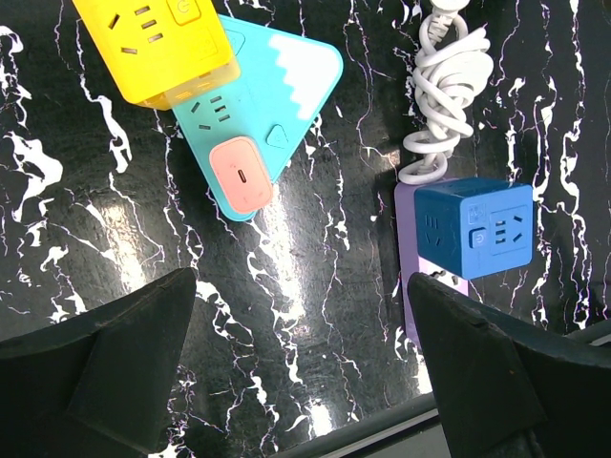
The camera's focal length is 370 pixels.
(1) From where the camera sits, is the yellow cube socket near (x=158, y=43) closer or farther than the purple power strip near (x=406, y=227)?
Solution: closer
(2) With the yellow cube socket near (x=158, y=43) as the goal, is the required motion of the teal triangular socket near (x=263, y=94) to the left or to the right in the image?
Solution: left
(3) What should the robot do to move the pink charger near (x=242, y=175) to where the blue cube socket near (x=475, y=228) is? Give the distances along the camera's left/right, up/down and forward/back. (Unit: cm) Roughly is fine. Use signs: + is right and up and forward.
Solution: 15, -3, 4
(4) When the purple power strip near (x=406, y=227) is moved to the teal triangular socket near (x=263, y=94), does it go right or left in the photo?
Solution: left
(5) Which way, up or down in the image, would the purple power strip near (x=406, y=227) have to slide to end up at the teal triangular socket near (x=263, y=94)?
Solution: up
